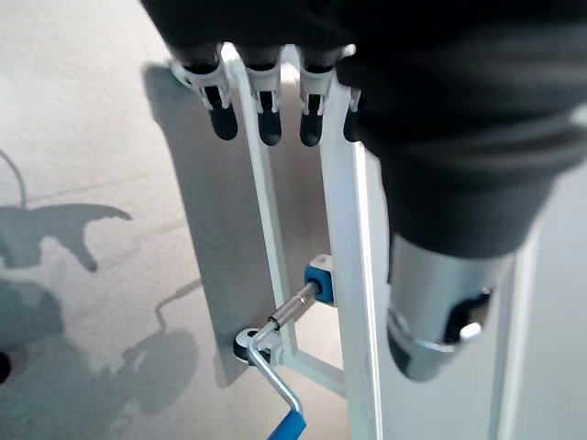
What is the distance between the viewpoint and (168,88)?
0.602 meters

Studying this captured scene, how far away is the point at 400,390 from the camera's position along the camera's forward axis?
32.7 cm

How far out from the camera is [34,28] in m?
0.432

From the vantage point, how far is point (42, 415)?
0.503 metres

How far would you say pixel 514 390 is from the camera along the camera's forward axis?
25.1cm

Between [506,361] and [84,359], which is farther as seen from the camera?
[84,359]

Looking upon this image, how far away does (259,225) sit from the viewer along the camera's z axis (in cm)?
83.8

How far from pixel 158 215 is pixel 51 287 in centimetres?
22.0

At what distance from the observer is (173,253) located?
654 millimetres

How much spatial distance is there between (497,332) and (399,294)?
0.225 meters

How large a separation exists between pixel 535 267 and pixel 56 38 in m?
0.710

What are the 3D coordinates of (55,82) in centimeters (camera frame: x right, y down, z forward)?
(-40.0, -25.2, 46.4)

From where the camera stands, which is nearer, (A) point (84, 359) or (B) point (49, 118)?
(B) point (49, 118)

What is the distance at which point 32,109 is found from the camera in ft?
1.466

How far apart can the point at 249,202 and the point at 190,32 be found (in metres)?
0.741

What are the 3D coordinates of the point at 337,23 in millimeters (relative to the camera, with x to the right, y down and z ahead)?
(8, -43, 57)

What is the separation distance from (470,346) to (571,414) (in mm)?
84

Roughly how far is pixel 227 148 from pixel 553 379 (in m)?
0.718

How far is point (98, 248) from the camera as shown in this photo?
54.1cm

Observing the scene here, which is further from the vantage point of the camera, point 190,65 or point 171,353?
point 171,353

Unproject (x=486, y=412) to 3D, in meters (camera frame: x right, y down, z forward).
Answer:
(0.175, 0.166, 0.269)

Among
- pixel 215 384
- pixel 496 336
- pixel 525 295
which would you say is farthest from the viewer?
pixel 215 384

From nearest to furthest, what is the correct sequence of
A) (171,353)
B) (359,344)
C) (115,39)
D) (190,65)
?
(190,65)
(359,344)
(115,39)
(171,353)
